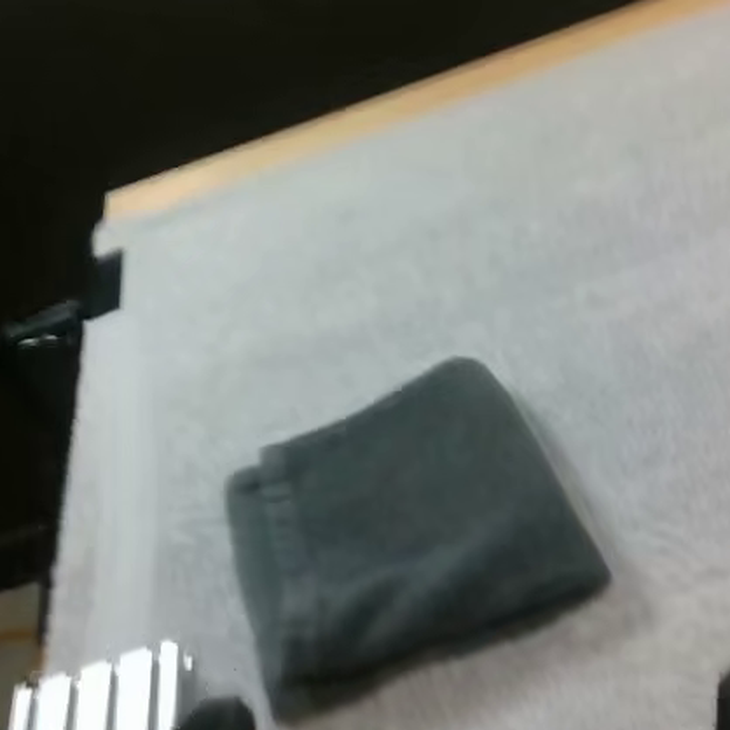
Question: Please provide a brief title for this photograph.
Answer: Folded Cloth on a Pale Surface

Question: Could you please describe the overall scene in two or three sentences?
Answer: A dark grey piece of folded fabric rests on a pale, textured covering that appears to be cloth. A light wood-coloured edge runs along the top of the surface, and a black clip-like item is attached at the left side. The background beyond the surface is largely dark, and the image is somewhat blurry.

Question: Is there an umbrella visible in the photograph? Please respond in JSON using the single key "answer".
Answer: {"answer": "no"}

Question: Compared to 8.4 cm, is the folded towel located at x=402, y=533 wider? Answer yes or no.
Answer: Yes

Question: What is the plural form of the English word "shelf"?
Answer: The plural form of "shelf" is "shelves".

